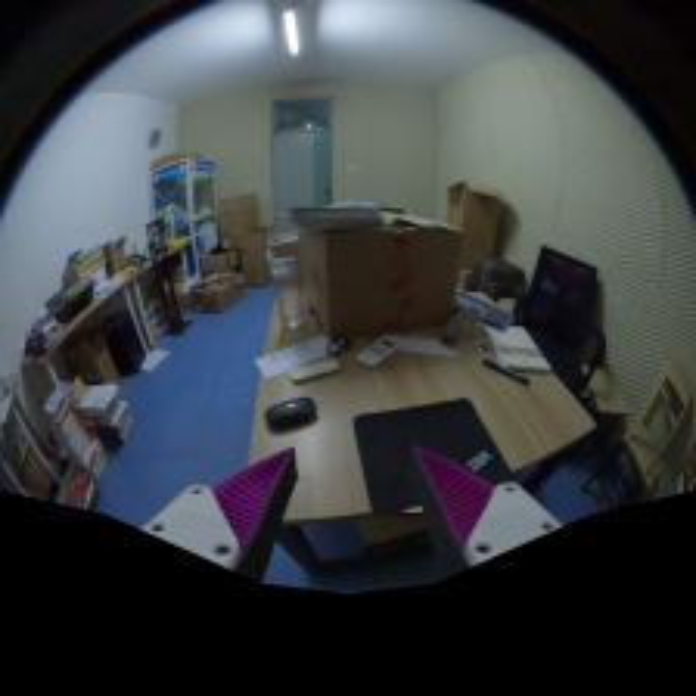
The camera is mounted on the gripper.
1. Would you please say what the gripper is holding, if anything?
Nothing; it's empty.
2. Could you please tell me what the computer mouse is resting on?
The computer mouse is resting on the wooden table.
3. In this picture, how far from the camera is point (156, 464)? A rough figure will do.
4 feet
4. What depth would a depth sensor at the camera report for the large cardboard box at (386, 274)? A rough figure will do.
2 feet
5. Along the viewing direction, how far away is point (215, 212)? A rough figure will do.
10 feet
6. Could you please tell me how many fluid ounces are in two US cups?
16 fluid ounces
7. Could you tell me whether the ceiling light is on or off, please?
The ceiling light is on.
